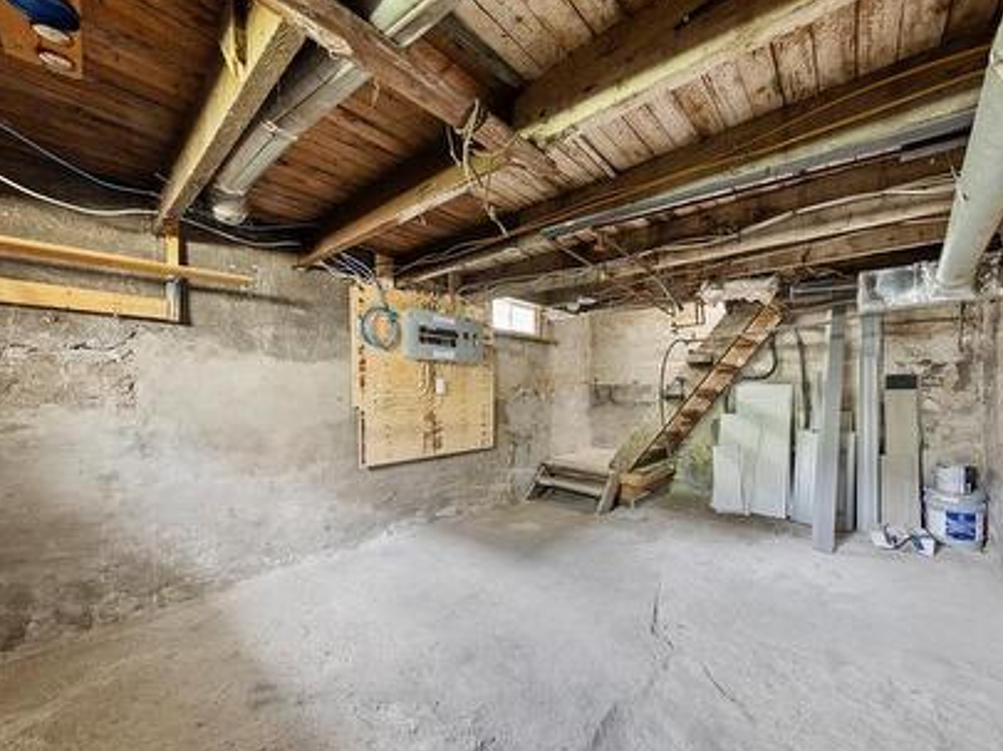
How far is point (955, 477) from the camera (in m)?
3.008
